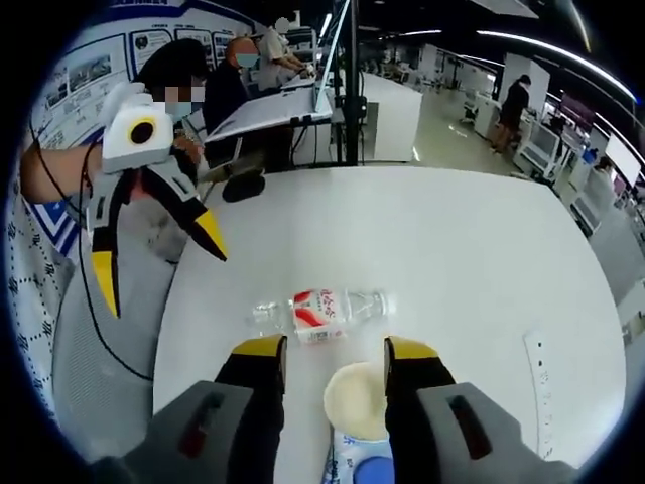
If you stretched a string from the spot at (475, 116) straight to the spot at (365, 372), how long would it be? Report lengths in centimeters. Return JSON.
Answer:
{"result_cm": 454}
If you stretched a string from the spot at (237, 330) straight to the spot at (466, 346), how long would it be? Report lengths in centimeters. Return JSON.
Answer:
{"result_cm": 31}
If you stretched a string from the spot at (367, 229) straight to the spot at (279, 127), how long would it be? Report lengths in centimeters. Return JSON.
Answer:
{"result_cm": 26}
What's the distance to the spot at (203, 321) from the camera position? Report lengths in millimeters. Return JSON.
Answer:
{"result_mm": 253}
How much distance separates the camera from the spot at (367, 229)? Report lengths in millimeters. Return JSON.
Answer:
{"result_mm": 356}
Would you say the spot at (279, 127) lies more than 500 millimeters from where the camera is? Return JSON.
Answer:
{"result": false}
